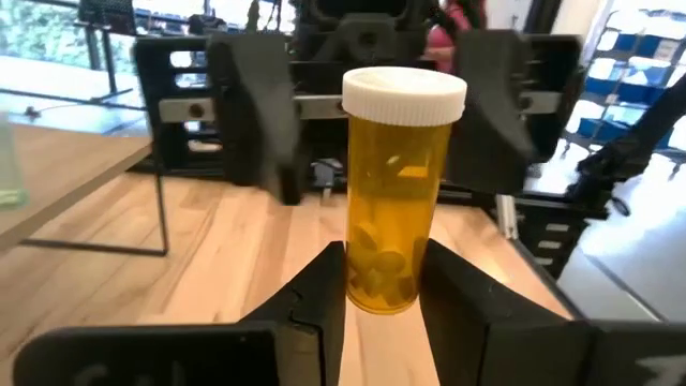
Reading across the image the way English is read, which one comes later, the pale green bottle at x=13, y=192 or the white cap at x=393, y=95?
the white cap
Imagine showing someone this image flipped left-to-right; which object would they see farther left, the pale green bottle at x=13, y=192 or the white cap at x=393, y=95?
the white cap
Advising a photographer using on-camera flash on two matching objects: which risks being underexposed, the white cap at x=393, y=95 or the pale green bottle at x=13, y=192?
the pale green bottle
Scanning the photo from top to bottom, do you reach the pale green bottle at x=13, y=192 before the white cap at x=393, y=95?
no
